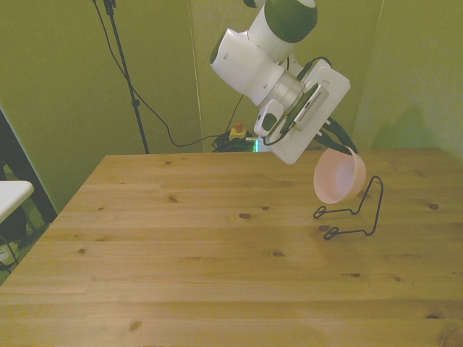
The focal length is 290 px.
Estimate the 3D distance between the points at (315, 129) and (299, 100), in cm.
6.6
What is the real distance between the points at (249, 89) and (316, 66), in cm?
14.1
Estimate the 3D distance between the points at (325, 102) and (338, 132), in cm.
6.6
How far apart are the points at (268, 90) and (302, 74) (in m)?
0.088
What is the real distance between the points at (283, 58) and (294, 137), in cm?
15.8
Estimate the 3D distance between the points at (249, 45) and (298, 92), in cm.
12.0
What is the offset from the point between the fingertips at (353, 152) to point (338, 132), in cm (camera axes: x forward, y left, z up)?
-2.1, 3.9, 3.7
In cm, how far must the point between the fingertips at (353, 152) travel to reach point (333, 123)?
7.8
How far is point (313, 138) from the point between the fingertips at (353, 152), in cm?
9.3
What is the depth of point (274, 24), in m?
0.497
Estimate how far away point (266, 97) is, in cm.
52.2
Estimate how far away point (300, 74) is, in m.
0.547
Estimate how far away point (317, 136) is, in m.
0.564
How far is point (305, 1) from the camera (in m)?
0.477
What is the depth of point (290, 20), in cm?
48.1
